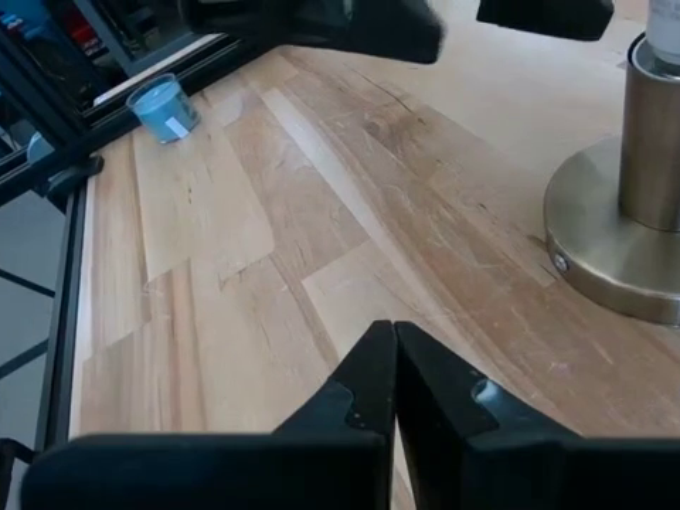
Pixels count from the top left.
Input: What's the range from the camera to the spot at (146,418)?
Output: Roughly 21.7 centimetres
Input: Report the depth value at the spot at (288,88).
Output: Roughly 40.5 centimetres
Input: For the spot at (176,404) and the spot at (281,160), which is farther from the camera?
Output: The spot at (281,160)
